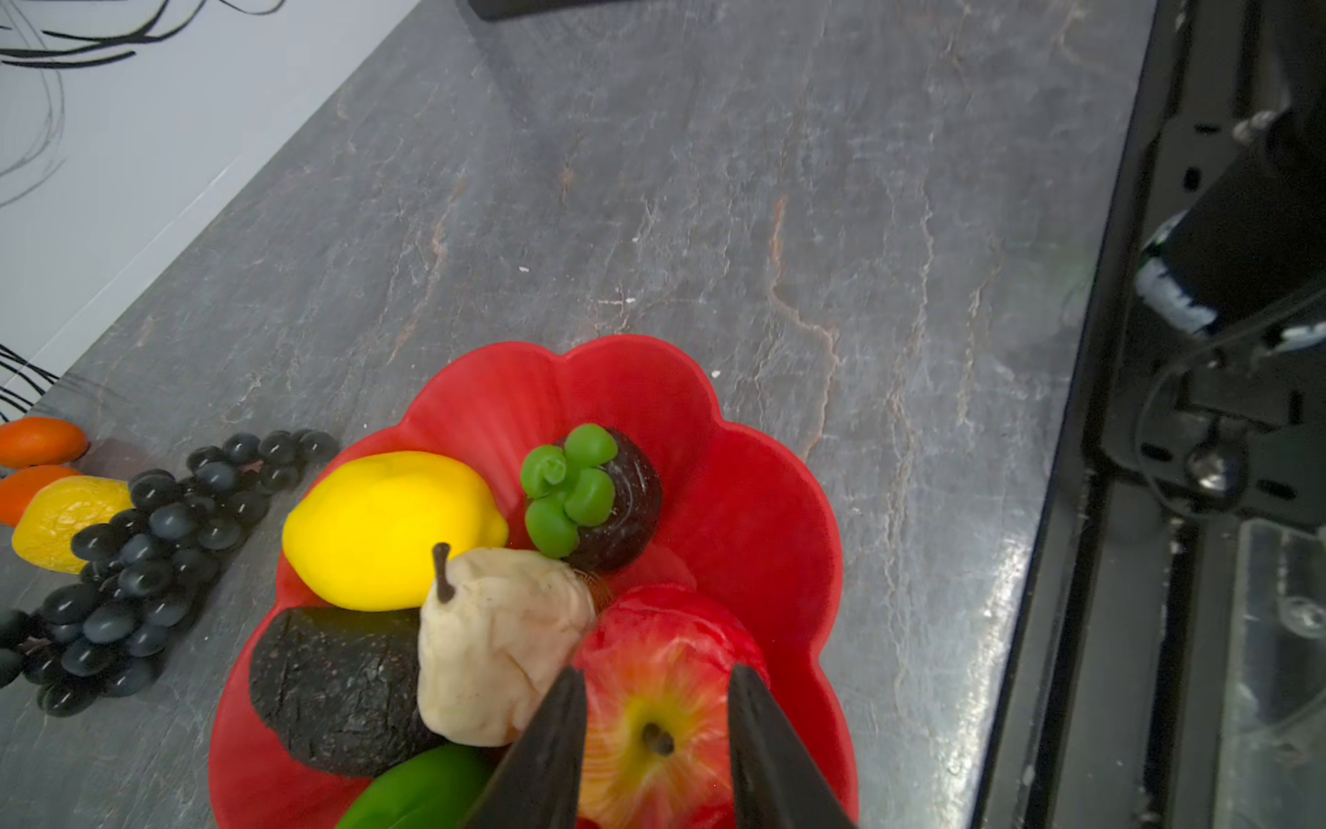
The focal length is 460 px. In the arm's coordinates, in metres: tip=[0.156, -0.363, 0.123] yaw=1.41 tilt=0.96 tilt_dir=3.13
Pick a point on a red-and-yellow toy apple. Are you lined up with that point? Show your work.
Red-and-yellow toy apple: at (666, 631)
Spot straight below the gripper: (686, 679)
Gap right in the picture ≈ -0.006 m
Gap up in the picture ≈ 0.011 m
Picture right, in the arm's axes = (cos(yaw), sin(yaw)) = (cos(1.41), sin(1.41)) = (0.160, 0.987)
Picture up, in the arm's axes = (-sin(yaw), cos(yaw)) = (-0.987, 0.160)
Move = gap right · picture right + gap up · picture up = -0.006 · (0.160, 0.987) + 0.011 · (-0.987, 0.160) = (-0.012, -0.004) m
Target = tip + move = (0.156, -0.363) + (-0.012, -0.004) = (0.144, -0.367) m
Distance to move = √((-0.012)² + (-0.004)²) = 0.013 m
Lined up (within 0.02 m)? 0.013 < 0.02, so yes
